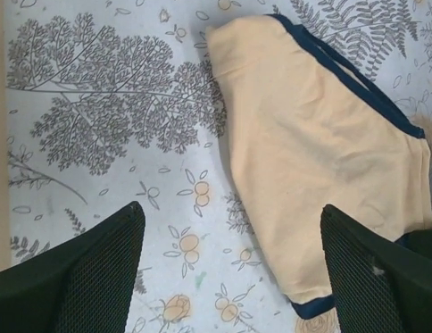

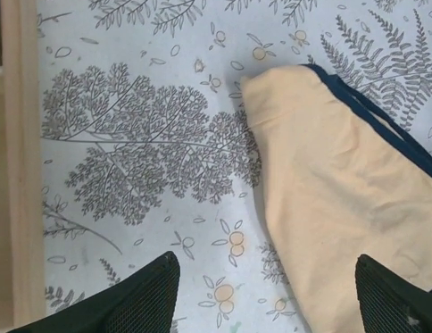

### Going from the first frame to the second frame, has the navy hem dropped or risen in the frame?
Dropped.

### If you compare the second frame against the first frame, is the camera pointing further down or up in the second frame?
Up.

